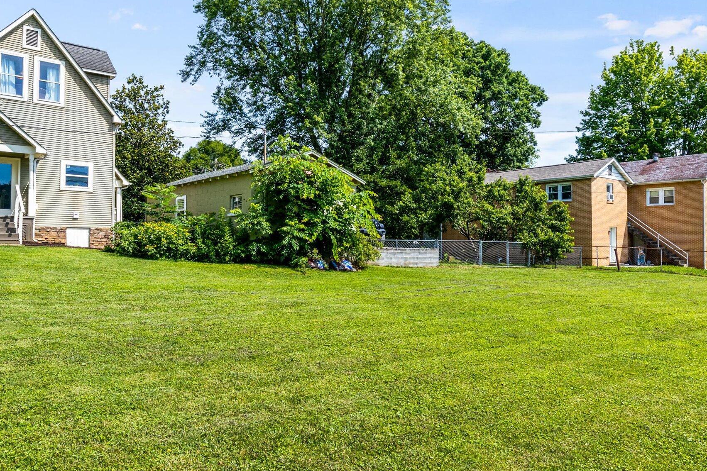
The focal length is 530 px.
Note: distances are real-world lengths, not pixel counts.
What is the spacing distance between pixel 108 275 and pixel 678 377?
9.80 meters

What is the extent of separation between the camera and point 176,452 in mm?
3496

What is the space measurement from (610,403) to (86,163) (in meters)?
19.1

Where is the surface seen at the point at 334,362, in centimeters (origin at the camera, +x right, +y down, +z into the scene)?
(-19, 134, 560)

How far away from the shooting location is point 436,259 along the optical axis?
20.7 metres

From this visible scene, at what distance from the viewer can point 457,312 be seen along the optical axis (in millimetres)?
8798

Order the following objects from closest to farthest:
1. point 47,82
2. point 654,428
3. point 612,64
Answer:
point 654,428 < point 47,82 < point 612,64

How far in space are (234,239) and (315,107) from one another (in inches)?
522

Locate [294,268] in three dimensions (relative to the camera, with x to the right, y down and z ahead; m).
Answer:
(-1.56, 0.88, 14.42)

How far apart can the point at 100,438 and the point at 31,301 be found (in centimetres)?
509

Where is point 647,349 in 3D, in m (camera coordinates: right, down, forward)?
(3.86, 1.48, 6.79)

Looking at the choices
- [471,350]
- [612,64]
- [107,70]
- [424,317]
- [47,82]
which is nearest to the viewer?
[471,350]

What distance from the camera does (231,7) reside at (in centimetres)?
2735

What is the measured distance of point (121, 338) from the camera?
6.09m

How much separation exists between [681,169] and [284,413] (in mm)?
31990

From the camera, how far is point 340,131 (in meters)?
27.0

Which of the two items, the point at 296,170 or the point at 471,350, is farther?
the point at 296,170

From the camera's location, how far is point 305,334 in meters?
6.78

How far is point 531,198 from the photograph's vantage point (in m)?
25.3

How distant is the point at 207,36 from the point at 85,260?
1976cm

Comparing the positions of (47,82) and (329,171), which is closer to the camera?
(329,171)

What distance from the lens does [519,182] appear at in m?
25.7

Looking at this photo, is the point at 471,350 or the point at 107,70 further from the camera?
the point at 107,70
